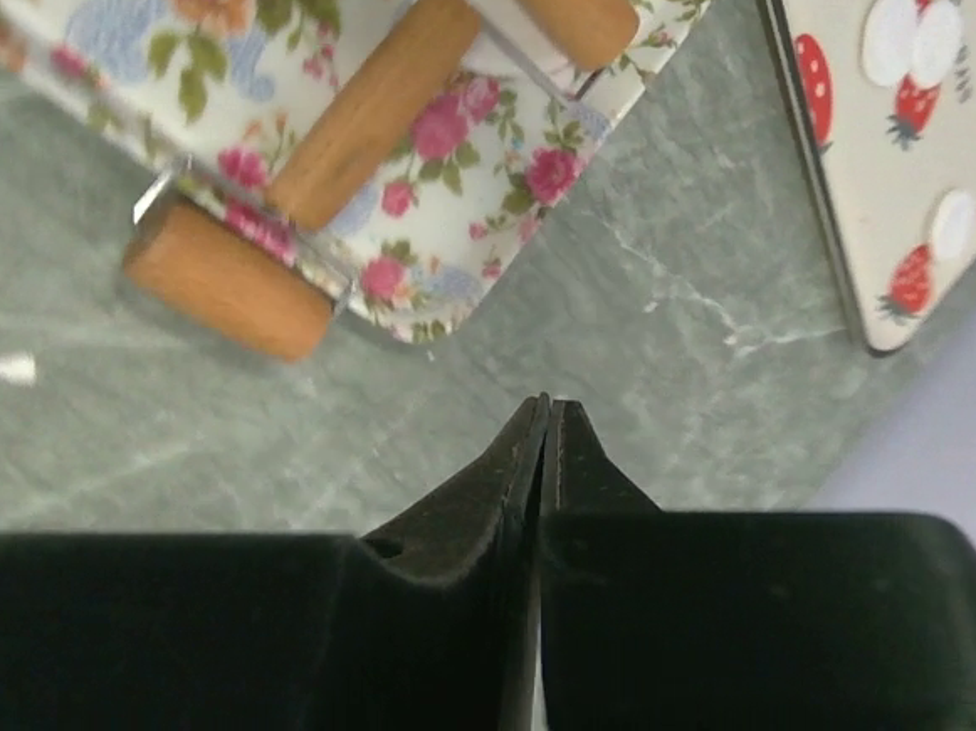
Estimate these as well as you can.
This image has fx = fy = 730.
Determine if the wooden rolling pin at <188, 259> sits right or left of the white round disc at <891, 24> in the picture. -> left
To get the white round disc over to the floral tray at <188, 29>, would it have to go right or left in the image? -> left
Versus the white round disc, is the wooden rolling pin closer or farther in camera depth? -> closer
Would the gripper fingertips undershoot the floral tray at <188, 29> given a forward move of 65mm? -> Yes.
